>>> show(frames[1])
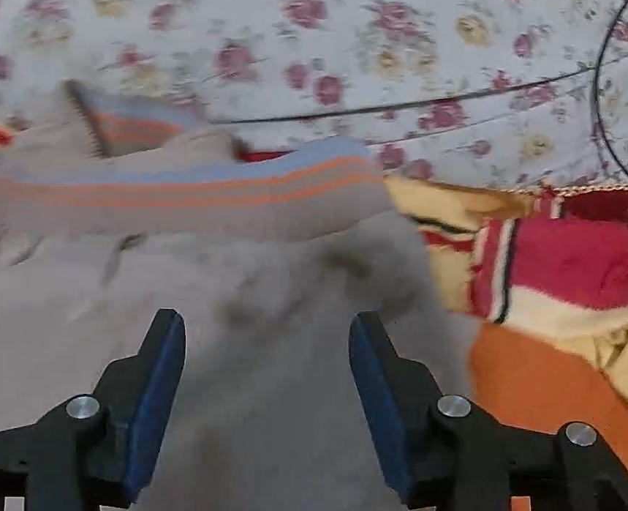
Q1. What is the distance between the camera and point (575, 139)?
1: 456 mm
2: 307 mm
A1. 2

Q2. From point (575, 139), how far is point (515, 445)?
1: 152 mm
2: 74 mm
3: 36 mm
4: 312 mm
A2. 4

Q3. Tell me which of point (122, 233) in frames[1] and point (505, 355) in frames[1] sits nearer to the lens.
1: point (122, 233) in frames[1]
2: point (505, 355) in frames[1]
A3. 1

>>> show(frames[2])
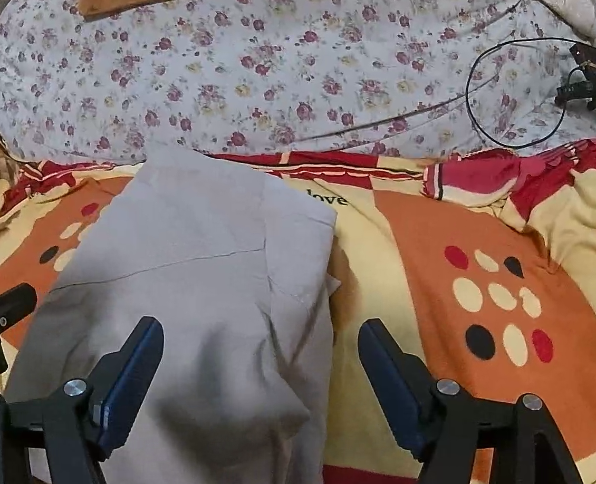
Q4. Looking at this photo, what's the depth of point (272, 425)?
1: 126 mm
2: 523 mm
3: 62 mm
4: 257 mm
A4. 1

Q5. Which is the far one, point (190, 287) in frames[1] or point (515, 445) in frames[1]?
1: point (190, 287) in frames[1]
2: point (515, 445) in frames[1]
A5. 1

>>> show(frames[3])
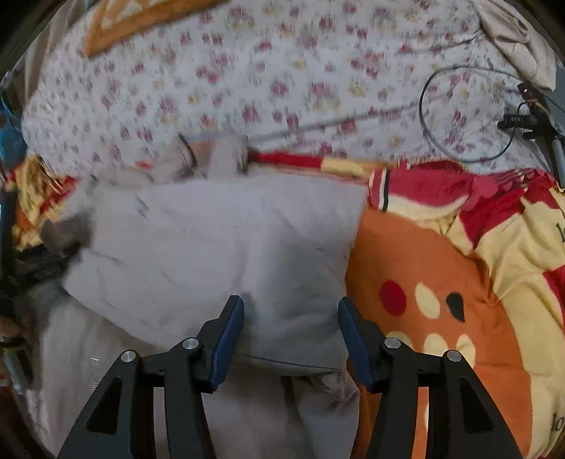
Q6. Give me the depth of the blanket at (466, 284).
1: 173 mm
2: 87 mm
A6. 1

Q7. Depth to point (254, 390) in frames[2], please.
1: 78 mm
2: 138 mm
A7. 2

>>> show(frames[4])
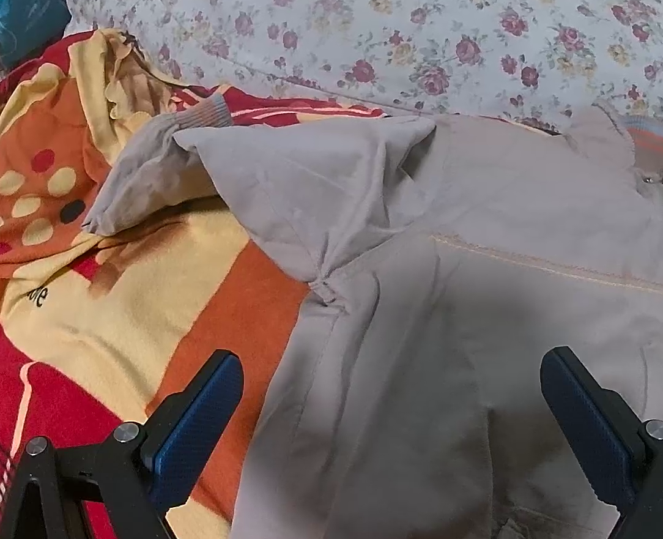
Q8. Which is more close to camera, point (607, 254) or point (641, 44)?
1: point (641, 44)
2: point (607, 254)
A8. 2

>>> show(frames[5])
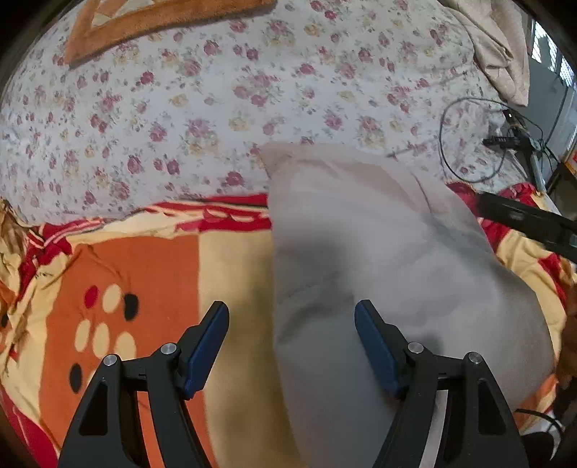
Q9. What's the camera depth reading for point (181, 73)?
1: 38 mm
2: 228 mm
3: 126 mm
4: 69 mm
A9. 2

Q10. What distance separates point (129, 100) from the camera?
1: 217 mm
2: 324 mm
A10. 1

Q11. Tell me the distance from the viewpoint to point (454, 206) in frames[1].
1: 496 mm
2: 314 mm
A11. 2

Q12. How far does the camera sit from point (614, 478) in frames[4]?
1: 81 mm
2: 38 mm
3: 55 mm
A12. 3

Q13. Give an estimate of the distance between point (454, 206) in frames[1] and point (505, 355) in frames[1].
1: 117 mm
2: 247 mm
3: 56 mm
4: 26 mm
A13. 1

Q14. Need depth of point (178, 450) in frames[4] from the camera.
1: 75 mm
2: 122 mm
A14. 1

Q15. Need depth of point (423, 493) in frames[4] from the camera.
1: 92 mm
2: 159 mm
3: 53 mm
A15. 2

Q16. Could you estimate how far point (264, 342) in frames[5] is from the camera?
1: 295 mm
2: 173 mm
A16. 2

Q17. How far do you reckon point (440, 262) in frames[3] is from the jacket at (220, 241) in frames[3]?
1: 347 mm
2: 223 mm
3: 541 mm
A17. 2

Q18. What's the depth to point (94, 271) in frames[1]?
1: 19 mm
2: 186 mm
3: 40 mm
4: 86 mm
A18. 2

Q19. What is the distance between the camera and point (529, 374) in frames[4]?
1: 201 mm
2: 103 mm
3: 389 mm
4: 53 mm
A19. 1

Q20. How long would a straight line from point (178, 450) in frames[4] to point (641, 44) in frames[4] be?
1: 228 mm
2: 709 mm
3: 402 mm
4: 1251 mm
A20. 2

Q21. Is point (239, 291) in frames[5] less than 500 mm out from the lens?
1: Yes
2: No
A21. 1

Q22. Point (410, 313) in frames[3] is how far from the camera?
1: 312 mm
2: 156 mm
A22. 2

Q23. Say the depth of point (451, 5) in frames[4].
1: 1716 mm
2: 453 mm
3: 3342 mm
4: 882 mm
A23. 2

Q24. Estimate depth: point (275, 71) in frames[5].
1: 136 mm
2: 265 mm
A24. 2

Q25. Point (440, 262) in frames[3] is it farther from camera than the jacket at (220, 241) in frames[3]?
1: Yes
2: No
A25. 1

